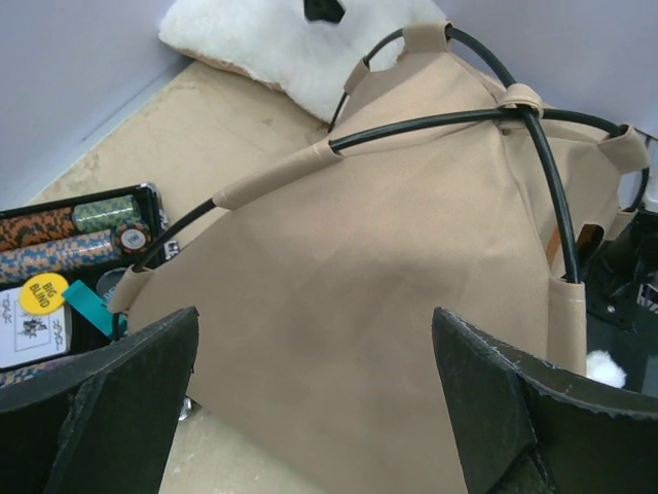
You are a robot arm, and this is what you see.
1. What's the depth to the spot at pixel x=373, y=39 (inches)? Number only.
23.7
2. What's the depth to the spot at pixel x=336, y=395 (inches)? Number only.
11.6
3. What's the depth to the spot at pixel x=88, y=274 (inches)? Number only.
18.7
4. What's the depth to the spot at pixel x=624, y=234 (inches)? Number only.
21.5
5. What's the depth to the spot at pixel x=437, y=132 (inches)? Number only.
8.4
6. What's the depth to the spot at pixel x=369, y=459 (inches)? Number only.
12.6
